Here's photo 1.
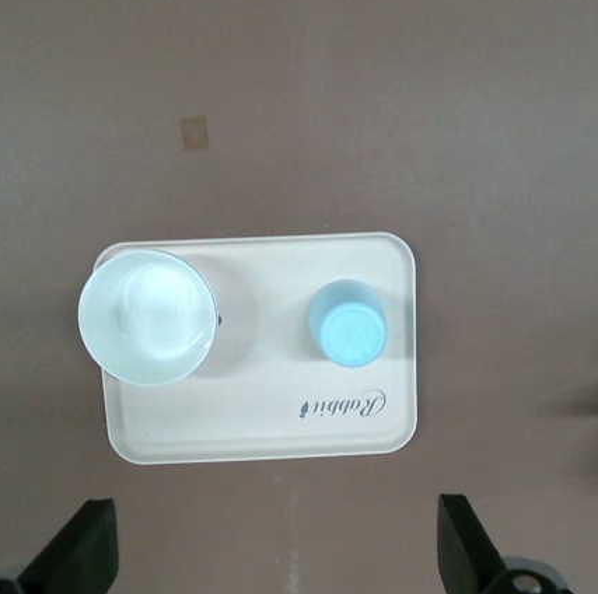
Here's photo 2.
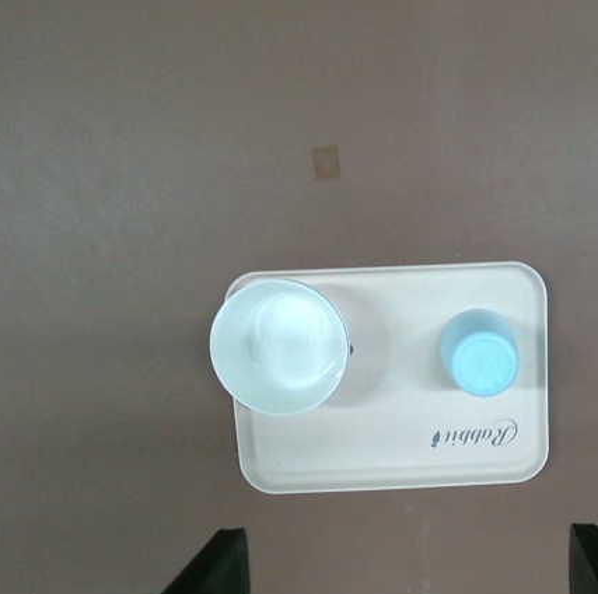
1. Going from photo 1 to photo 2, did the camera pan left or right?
left
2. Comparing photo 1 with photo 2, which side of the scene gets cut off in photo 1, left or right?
left
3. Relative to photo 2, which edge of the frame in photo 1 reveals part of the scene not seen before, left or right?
right
